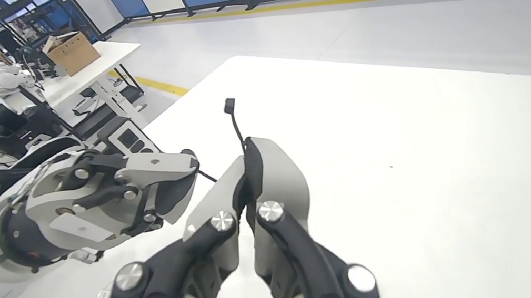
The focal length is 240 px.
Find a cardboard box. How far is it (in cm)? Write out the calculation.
Location: (71, 47)
Endpoints: (58, 35), (83, 68)
Size in the image = √((83 - 58)² + (68 - 35)²) = 41 px
Real size ≈ 25.4 cm
Depth = focal length · real size / size in the image = 240 · 25.4 / 41 = 148.7 cm
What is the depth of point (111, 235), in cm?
18.1
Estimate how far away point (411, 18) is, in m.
1.649
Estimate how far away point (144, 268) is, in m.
0.070
